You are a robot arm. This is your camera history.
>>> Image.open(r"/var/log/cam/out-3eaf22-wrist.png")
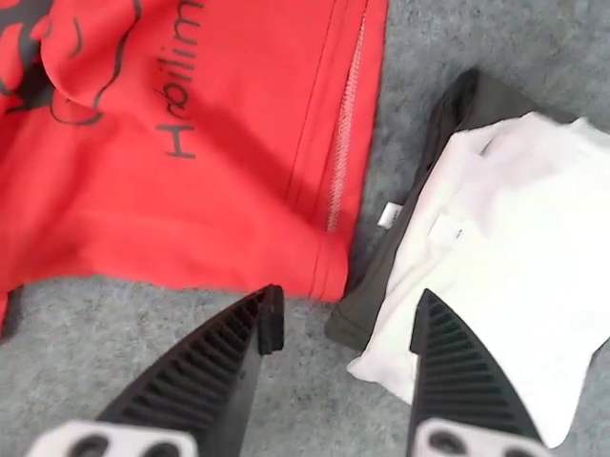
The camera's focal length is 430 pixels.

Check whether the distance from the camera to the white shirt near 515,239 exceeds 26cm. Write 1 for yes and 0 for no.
0
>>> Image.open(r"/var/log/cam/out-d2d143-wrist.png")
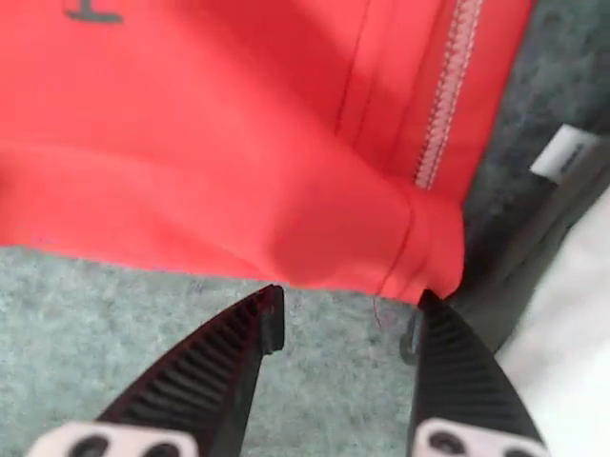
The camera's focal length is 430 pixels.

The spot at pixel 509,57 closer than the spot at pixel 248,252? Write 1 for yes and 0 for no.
1
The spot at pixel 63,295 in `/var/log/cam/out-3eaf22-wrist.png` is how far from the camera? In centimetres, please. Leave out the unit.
24.9
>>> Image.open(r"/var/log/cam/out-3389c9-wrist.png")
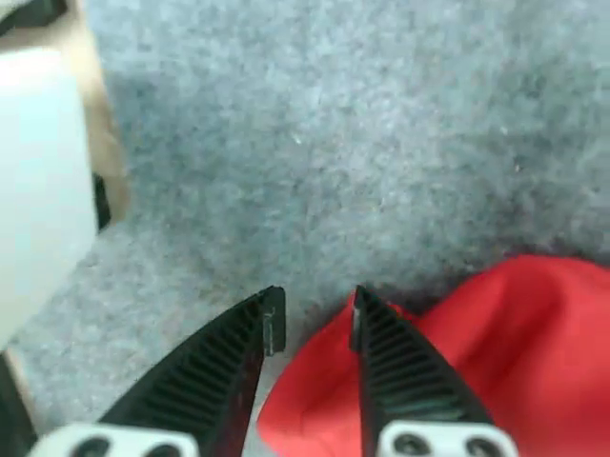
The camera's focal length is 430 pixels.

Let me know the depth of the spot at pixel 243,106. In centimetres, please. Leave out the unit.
10.6
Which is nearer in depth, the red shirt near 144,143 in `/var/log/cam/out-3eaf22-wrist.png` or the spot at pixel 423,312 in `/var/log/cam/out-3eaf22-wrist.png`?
spot at pixel 423,312 in `/var/log/cam/out-3eaf22-wrist.png`
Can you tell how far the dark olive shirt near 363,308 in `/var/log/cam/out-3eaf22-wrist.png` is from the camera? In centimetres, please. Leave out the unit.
23.6
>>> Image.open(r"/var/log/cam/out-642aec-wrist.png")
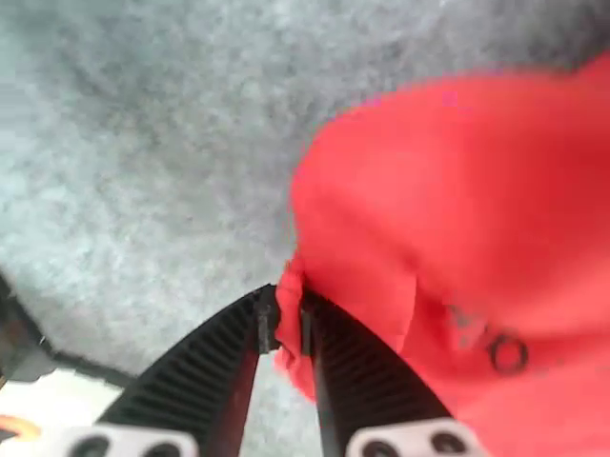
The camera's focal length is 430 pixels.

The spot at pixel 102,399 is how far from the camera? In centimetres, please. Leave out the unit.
19.7
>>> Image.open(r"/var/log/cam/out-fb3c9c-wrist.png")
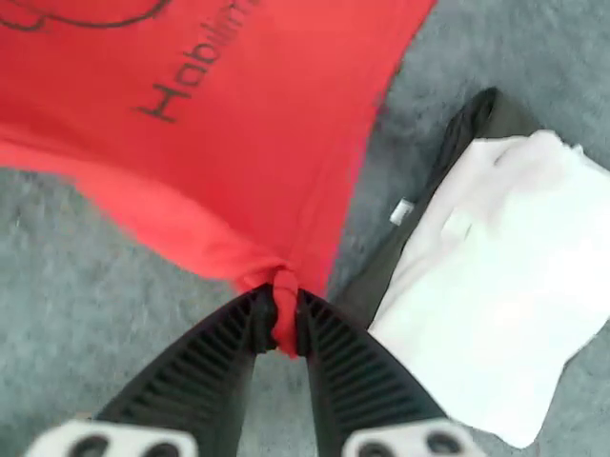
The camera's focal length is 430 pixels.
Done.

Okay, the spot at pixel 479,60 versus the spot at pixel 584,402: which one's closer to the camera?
spot at pixel 479,60
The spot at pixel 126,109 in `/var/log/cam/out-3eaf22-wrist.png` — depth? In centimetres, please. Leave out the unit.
21.5
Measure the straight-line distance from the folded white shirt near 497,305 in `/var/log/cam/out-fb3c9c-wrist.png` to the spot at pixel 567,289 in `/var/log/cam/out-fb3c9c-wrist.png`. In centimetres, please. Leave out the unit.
4.2
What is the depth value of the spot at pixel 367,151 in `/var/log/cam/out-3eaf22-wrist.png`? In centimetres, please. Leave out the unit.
23.5
